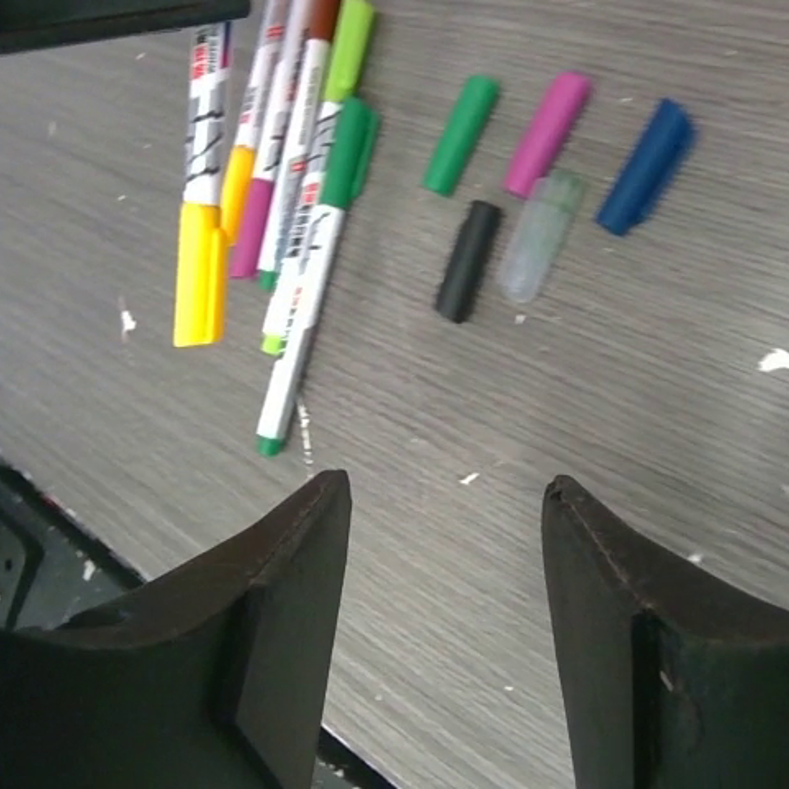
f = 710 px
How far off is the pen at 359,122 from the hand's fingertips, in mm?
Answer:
171 millimetres
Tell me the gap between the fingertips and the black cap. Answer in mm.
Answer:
115 millimetres
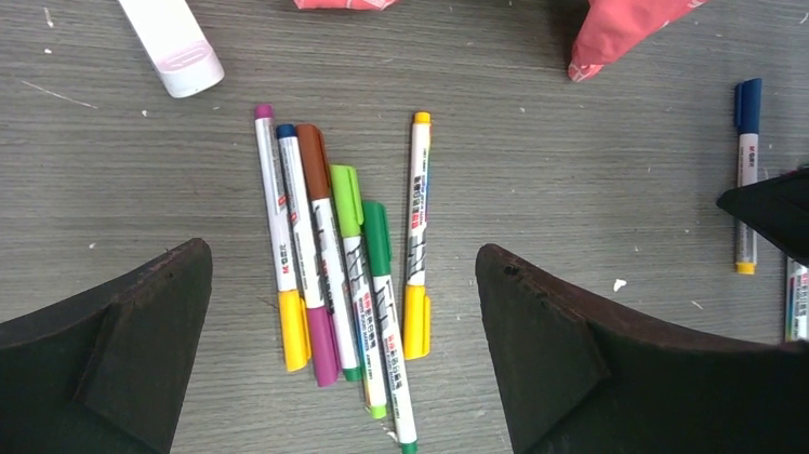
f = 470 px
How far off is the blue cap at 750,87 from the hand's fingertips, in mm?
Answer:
354 millimetres
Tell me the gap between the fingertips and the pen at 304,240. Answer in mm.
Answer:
101 millimetres
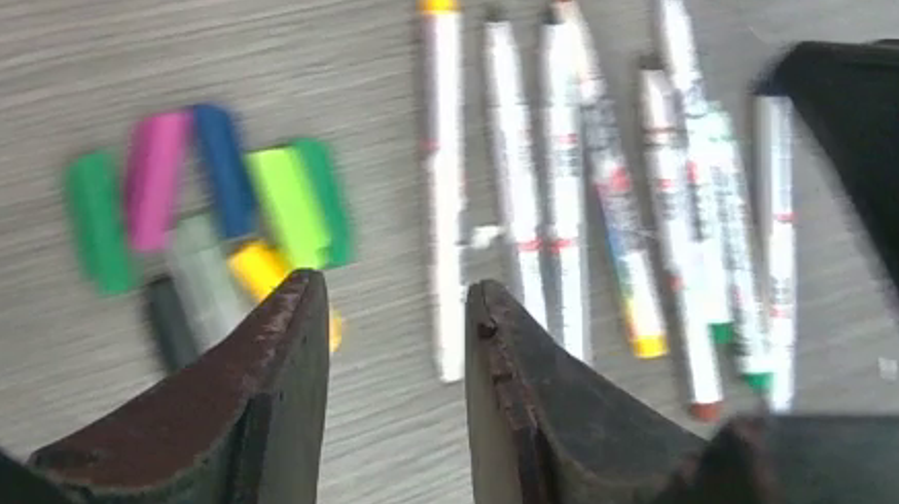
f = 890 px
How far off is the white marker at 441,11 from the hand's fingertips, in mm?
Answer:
165 millimetres
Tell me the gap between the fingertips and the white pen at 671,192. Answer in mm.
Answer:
195 millimetres
